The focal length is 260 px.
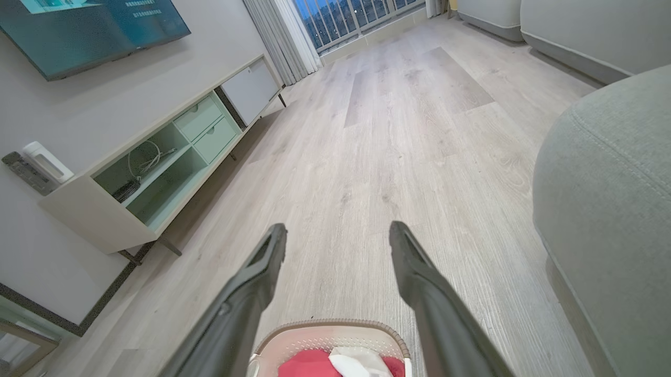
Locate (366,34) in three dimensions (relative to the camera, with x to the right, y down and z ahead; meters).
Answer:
(0.435, -2.119, 3.552)

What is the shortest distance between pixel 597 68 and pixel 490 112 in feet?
1.123

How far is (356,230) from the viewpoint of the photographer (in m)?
0.881

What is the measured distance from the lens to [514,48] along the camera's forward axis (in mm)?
1452

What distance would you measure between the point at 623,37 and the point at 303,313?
1.178m

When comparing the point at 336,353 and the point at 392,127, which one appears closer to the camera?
the point at 336,353

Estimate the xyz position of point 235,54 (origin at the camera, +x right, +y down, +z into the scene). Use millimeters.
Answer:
(-1027, -1383, 2668)

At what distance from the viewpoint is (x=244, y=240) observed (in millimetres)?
1134

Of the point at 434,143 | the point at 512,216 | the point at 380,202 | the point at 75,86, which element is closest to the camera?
the point at 512,216

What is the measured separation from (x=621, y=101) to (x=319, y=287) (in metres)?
0.726

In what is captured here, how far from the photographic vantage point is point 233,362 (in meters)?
0.067

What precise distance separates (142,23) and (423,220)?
6.696ft

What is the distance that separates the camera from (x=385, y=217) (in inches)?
34.19

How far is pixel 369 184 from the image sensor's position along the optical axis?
105.3cm

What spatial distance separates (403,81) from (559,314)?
167.2cm

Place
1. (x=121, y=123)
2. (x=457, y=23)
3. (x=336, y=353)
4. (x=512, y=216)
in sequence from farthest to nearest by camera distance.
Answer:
(x=457, y=23) → (x=121, y=123) → (x=512, y=216) → (x=336, y=353)

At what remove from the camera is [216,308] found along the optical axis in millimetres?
77

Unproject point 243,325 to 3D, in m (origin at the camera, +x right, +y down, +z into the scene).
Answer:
(-0.027, 0.040, 0.077)

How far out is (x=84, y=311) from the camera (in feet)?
3.743

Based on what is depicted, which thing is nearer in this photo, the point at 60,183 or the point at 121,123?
the point at 60,183

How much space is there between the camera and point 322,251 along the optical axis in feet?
2.871

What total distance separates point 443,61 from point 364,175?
124.5cm

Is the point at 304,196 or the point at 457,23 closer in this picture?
the point at 304,196
